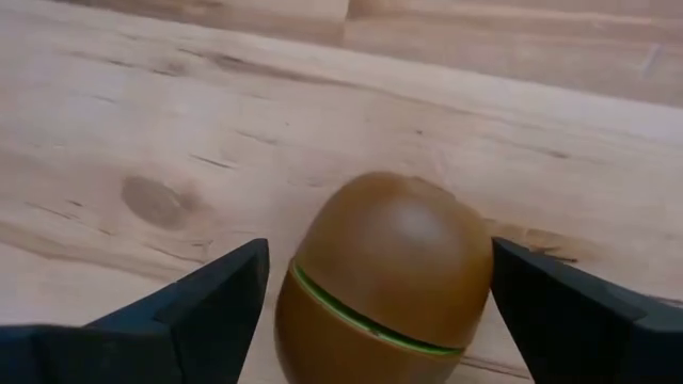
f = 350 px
**Tell me how far it is between the brown kiwi at x=385, y=278 and the point at x=499, y=297.**
approximately 3.7 cm

**i need the depth for the point at x=499, y=297**
approximately 9.6 cm

**Could you tell me how far apart the point at x=548, y=234 and the point at x=129, y=102 really are?**
approximately 15.5 cm

**farther from camera: the brown kiwi at x=385, y=278 or the point at x=327, y=117?**
the point at x=327, y=117

